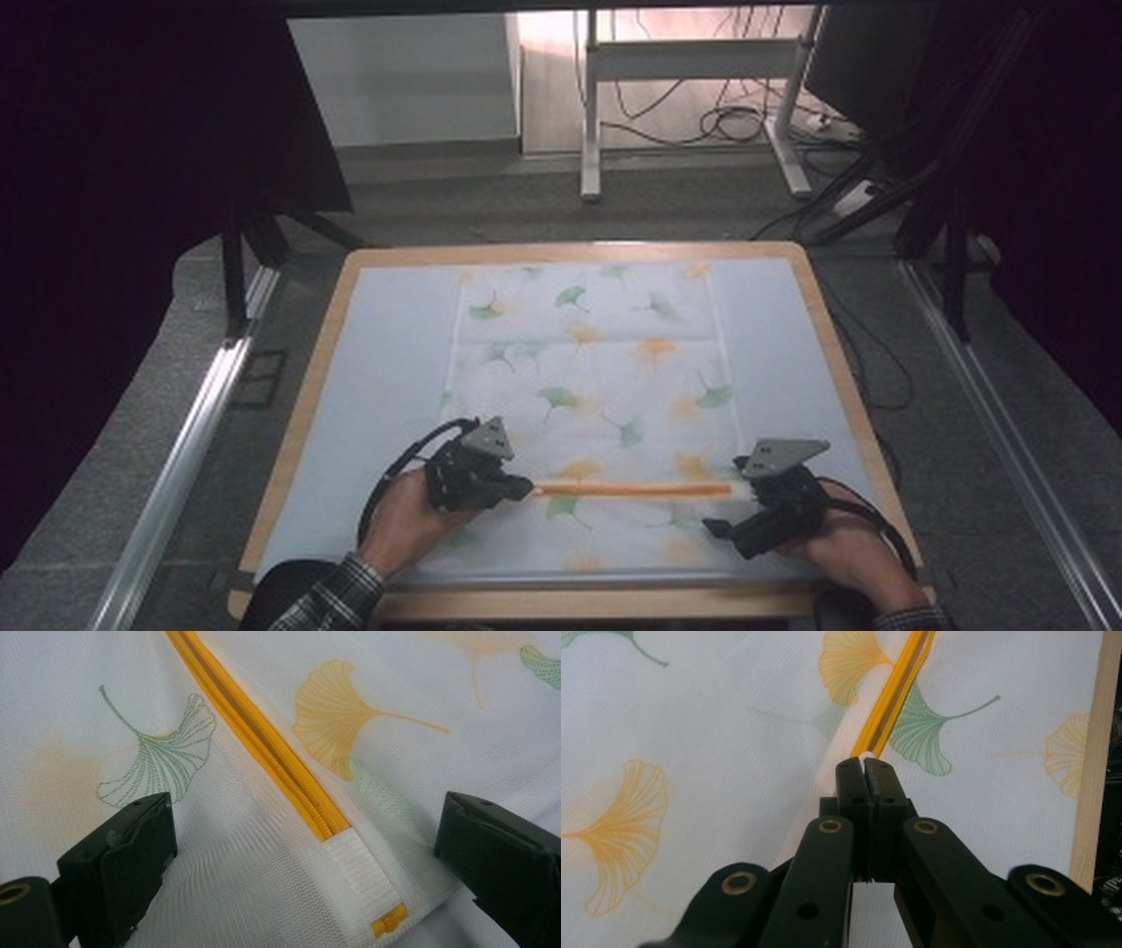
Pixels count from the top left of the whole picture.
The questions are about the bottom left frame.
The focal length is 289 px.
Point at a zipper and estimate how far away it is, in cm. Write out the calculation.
Position in the image: (265, 743)
Opposite edges: (242, 741), (267, 721)
Span in the image = √((267 − 242)² + (741 − 721)²) = 32 px
Physical span ≈ 1.3 cm
Depth = focal length × physical span / span in the image = 289 × 1.3 / 32 = 11.7 cm
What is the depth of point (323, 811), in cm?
10.2
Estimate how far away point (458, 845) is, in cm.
7.5
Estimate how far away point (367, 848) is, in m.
0.08
